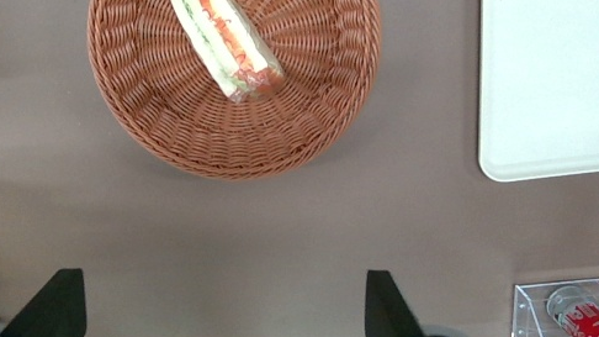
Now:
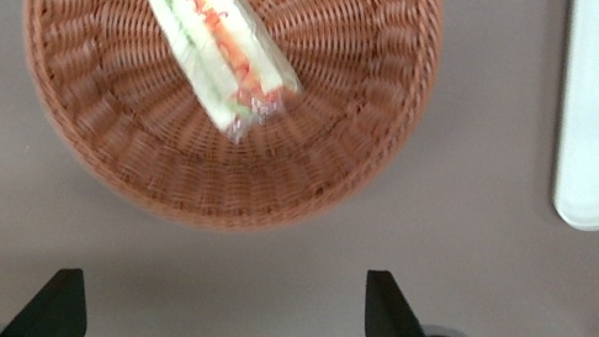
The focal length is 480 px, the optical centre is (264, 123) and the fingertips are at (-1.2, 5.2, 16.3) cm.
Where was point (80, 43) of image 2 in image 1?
[124, 43]
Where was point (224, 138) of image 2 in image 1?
[228, 115]
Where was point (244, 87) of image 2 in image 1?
[242, 68]
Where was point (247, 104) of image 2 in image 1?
[244, 79]
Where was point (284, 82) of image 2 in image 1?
[269, 65]
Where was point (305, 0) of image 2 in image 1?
[285, 11]
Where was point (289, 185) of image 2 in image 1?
[276, 148]
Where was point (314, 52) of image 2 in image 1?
[293, 49]
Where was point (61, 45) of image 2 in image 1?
[111, 44]
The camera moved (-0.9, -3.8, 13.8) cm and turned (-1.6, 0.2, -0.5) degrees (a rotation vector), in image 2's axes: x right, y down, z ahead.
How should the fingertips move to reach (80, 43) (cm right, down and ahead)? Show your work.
Same point in image 1: (124, 43)
Lens distortion: small
With the camera's turn undone = (124, 43) rotated by (1.6, -0.2, 0.5) degrees = (122, 28)
Shift in x = 122 - 80 = 42 px
Pixels from centre = 122 - 264 = -142 px
Depth = (focal length * move right - pixels from centre * move ahead) / shift = (480 * (-0.9) - (-142) * 13.8) / 42 = (-432 - (-1959.6)) / 42 = 1527.6 / 42 = 36.4 cm
Right of the camera = (x - centre x) * depth / focal length = (80 - 264) * 36.4 / 480 = -14.0 cm
Down from the camera = (y - centre y) * depth / focal length = (43 - 123) * 36.4 / 480 = -6.1 cm
From the fingertips = (right, down, depth) - fingertips = (-14.0, -6.1, 36.4) - (-1.2, 5.2, 16.3) = (-12.8, -11.3, 20.1) cm
If I closed now, would that point be between the fingertips? no
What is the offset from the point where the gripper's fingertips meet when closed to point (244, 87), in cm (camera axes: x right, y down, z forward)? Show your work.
Same point in image 1: (242, 68)
Lens distortion: small
With the camera's turn undone = (242, 68) rotated by (1.6, -0.2, 0.5) degrees = (241, 54)
Shift in y = 54 - 87 = -33 px
Pixels from centre = 54 - 123 = -69 px
Depth = (focal length * move down - pixels from centre * move ahead) / shift = (480 * (-3.8) - (-69) * 13.8) / (-33) = (-1824 - (-952.2)) / (-33) = -871.8 / (-33) = 26.4 cm
Right of the camera = (x - centre x) * depth / focal length = (244 - 264) * 26.4 / 480 = -1.1 cm
Down from the camera = (y - centre y) * depth / focal length = (87 - 123) * 26.4 / 480 = -2.0 cm
From the fingertips = (right, down, depth) - fingertips = (-1.1, -2.0, 26.4) - (-1.2, 5.2, 16.3) = (0.1, -7.2, 10.1) cm
If I closed now, would that point be between the fingertips? no
